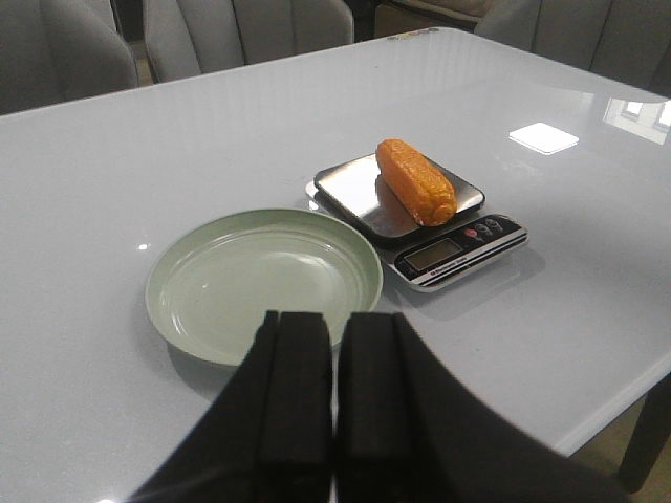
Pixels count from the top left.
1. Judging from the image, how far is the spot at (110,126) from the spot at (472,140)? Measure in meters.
Straight line: 0.512 meters.
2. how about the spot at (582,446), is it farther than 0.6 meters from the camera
no
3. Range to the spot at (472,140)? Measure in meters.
Around 0.707 meters.
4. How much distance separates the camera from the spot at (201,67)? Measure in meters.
That's 1.158 meters.
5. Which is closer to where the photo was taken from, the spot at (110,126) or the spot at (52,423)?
The spot at (52,423), by the look of it.
